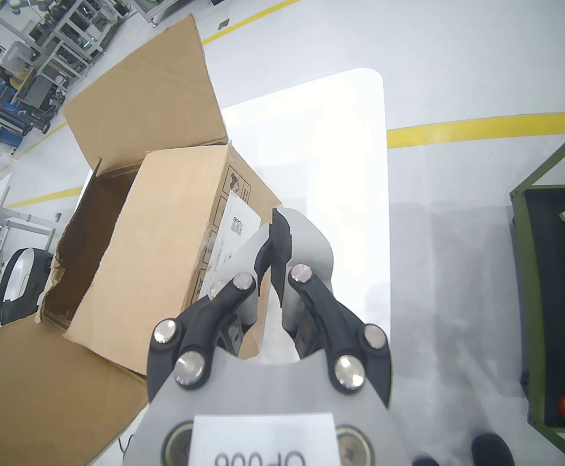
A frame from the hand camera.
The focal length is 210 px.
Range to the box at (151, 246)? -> 21.1 cm
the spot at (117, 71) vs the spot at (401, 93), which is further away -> the spot at (401, 93)
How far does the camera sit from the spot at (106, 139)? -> 31.4 cm
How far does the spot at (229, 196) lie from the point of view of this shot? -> 22.6 cm
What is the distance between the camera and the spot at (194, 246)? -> 19.4 cm
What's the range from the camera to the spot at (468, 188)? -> 74.1 cm
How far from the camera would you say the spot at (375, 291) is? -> 26.8 cm
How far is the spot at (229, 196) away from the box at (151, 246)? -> 9.3 cm
